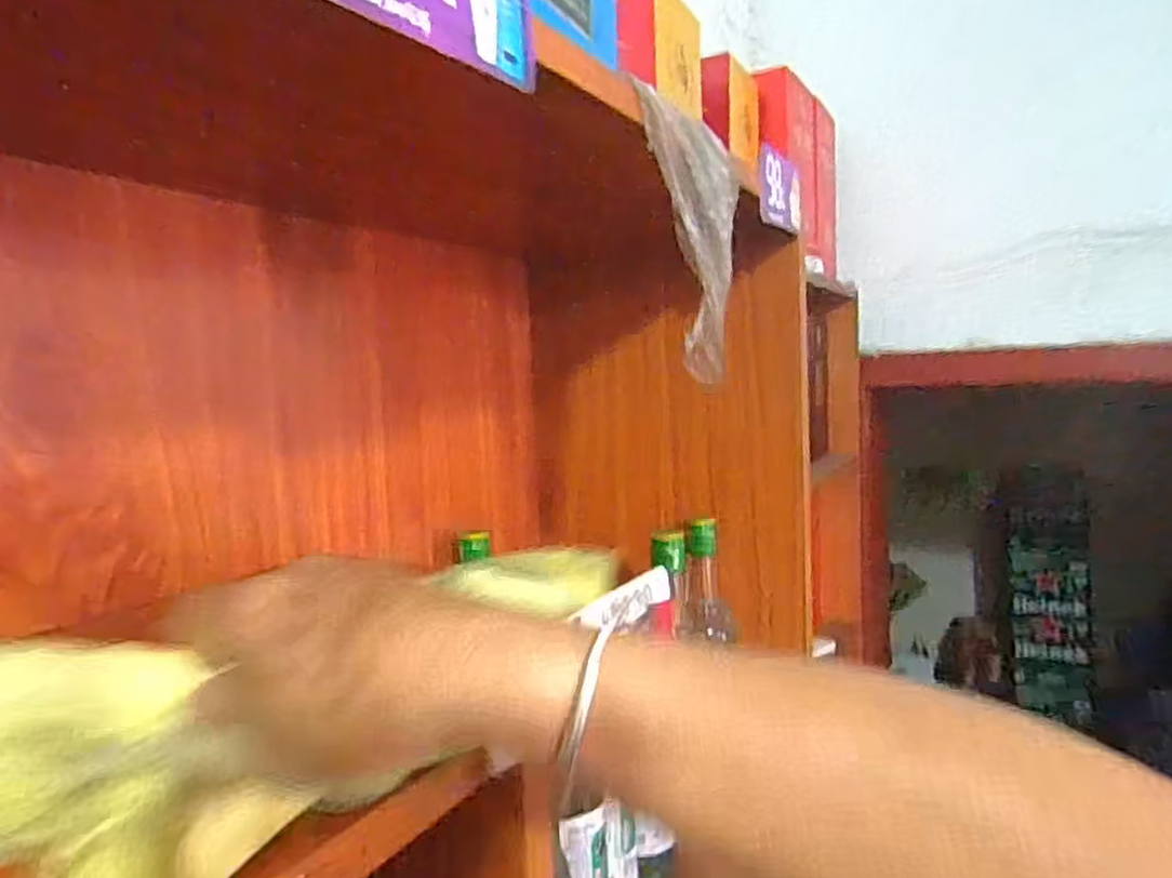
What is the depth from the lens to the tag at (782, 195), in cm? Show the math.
Edge pixels: (778, 151), (780, 229)
Physical size parallel to the image plane ~ 6.5 cm
Size in pixels = sqrt((780 - 778)**2 + (229 - 151)**2) = 78 px
Focal length ~ 760 px
Distance from the camera = focal length * physical size / size in pixels = 760 * 6.5 / 78 = 63.3 cm
